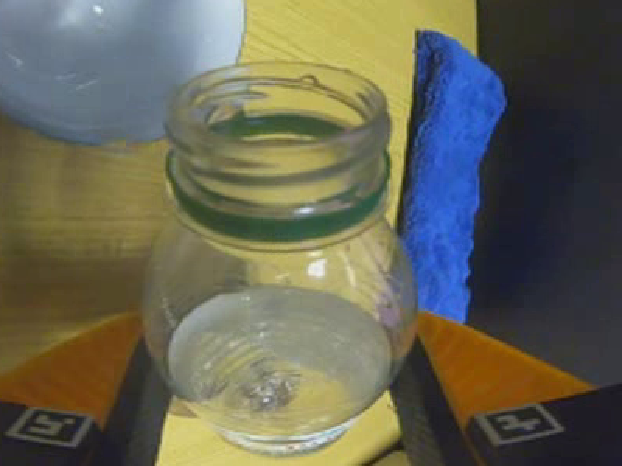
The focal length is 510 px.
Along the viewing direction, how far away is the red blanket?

This photo doesn't show any red blanket.

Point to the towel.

(454, 168)

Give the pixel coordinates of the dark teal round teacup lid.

The camera can't see the dark teal round teacup lid from here.

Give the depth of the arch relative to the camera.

There isn't an arch in this view.

